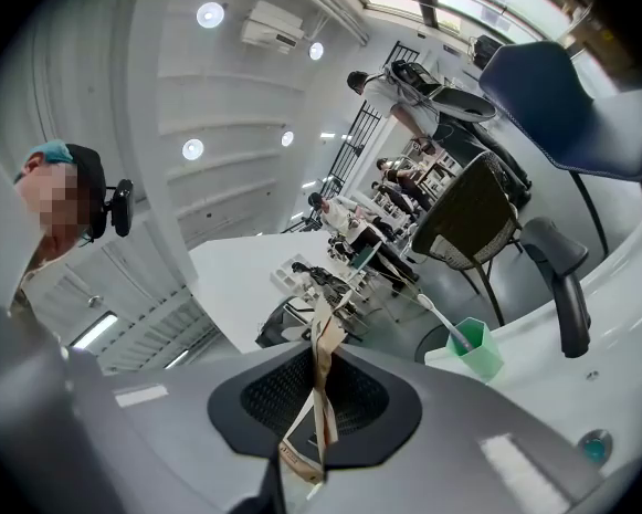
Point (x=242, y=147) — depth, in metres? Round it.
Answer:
4.6
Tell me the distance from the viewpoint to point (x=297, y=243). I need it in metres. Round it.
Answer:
4.4
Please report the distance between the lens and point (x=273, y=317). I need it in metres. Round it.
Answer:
2.1
